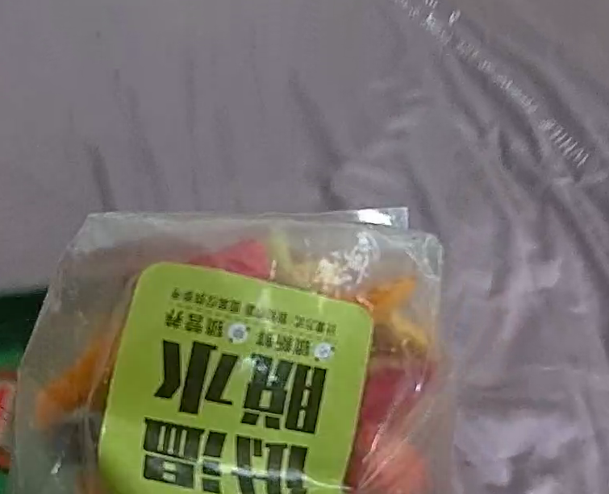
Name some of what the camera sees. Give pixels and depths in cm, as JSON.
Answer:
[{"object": "green label", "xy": [240, 396], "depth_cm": 6.9}]

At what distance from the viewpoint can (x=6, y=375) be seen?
0.242 metres

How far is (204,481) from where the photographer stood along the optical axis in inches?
2.51

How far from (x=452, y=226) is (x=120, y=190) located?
9.43 inches

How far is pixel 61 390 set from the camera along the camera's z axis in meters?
0.071

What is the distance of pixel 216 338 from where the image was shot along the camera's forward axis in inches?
2.79

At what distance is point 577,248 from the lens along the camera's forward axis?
0.350m

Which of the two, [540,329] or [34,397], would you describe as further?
[540,329]

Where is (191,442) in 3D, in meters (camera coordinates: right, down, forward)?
(-0.016, 0.027, 0.065)

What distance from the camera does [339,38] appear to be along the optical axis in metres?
0.559

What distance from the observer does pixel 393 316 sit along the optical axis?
0.275 ft

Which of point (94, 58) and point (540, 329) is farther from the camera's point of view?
point (94, 58)

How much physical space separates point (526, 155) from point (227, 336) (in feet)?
1.394

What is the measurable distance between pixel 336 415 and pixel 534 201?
36.8 cm

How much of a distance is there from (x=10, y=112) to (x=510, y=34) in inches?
23.03

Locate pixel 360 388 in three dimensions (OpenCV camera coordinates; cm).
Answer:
(0.9, 2.1, 7.4)

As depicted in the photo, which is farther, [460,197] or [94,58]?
[94,58]

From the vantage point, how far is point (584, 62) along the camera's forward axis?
1.588 feet
